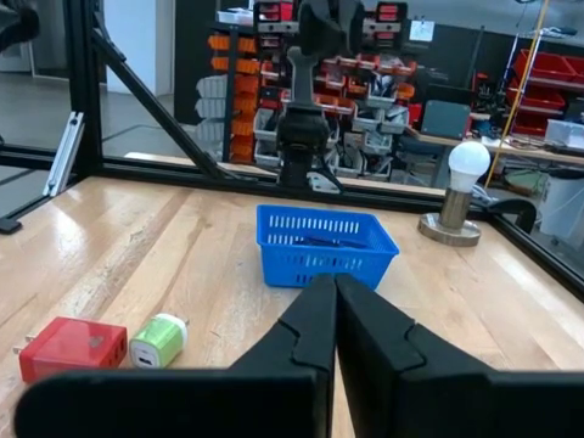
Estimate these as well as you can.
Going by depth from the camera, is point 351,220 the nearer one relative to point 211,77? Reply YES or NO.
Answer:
YES.
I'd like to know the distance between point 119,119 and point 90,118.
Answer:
11.6 feet.
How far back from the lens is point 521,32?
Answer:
13.5 feet.
